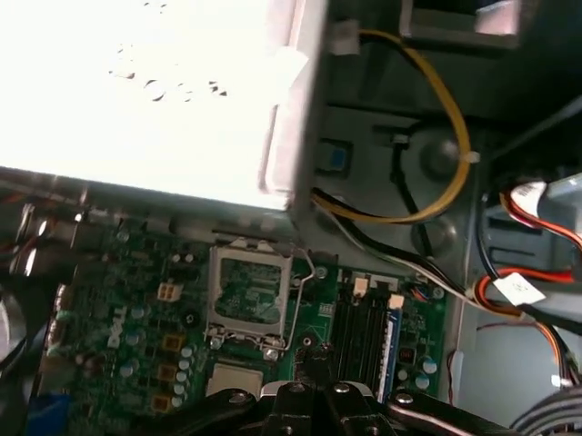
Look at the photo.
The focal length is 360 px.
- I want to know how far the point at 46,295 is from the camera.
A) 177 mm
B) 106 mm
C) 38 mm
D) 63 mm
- A
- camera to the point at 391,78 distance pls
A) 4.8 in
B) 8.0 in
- B
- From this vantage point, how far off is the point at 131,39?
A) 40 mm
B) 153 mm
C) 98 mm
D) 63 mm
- C
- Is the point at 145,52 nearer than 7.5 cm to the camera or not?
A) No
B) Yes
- A
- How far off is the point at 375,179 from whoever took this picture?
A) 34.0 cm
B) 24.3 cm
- B
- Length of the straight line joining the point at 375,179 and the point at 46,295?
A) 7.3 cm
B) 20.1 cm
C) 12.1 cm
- B
